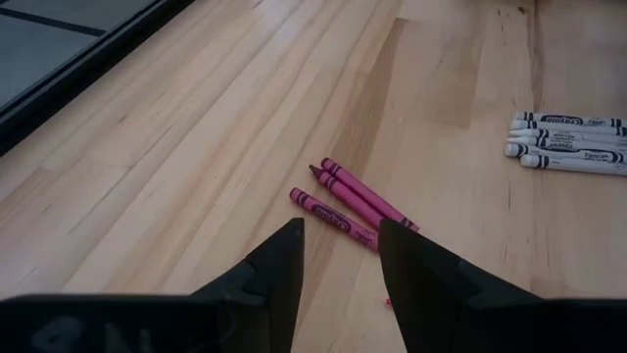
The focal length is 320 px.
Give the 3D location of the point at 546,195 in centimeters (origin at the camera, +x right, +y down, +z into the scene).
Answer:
(15.3, 1.1, 20.9)

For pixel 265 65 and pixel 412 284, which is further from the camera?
pixel 265 65

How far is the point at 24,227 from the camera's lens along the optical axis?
0.212 m

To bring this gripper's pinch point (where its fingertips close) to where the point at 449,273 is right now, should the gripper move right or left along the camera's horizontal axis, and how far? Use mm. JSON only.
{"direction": "right", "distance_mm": 19}

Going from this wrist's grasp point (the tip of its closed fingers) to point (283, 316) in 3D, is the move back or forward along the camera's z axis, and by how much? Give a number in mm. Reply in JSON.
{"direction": "back", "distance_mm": 39}

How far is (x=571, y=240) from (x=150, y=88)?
35.0 cm

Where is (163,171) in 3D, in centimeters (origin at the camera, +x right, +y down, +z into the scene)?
(-11.4, -0.6, 23.7)

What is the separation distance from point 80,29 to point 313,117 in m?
2.513

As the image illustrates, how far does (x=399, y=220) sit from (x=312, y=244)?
0.185 feet

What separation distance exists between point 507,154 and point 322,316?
0.566 ft

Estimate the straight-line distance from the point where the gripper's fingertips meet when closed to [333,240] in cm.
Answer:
9.0

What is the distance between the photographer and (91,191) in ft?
0.749

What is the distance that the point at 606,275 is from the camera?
177 millimetres

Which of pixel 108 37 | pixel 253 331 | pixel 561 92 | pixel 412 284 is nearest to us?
pixel 253 331

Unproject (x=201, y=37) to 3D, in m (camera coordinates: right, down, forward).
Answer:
(-0.125, -0.155, 0.345)

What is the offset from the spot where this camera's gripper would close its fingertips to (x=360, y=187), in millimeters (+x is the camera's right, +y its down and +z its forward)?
(20, -14, 102)

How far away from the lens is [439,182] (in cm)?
21.9

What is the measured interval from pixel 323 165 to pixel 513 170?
13.4 cm

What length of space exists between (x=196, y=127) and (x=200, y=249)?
0.111m

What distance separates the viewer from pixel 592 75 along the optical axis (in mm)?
277

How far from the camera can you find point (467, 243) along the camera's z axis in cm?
19.2

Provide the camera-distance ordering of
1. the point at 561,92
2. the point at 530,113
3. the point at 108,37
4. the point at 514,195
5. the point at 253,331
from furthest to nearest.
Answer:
the point at 108,37, the point at 561,92, the point at 530,113, the point at 514,195, the point at 253,331

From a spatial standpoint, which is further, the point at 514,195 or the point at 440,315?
the point at 514,195

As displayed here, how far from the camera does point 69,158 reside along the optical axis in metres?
0.248

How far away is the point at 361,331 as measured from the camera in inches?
6.54

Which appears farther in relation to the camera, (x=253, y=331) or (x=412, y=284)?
(x=412, y=284)

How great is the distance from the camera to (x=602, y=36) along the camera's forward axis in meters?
0.310
